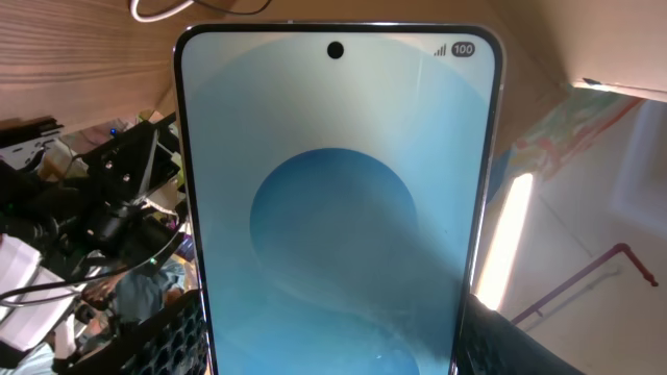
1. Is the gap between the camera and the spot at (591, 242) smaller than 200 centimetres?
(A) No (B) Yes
A
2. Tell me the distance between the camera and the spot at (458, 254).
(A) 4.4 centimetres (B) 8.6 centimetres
B
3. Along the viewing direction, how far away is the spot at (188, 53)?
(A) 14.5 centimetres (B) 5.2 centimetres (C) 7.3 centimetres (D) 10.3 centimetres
C
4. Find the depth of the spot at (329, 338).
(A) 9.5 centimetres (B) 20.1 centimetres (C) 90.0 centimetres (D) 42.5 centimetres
A
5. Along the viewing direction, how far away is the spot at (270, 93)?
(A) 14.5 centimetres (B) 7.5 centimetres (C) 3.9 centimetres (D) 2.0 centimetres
B
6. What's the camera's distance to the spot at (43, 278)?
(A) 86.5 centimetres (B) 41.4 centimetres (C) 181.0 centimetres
B
